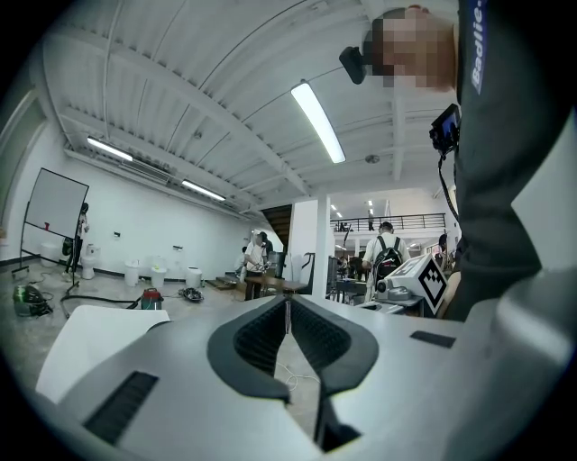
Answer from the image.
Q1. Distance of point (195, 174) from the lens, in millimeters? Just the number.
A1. 2701

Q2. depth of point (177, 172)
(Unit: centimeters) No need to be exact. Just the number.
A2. 285

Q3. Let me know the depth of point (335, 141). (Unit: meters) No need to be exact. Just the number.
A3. 1.50

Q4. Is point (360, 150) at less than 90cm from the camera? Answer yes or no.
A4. no

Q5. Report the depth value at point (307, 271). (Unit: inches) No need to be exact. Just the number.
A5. 136

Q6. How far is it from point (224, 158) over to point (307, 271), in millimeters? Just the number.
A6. 3289

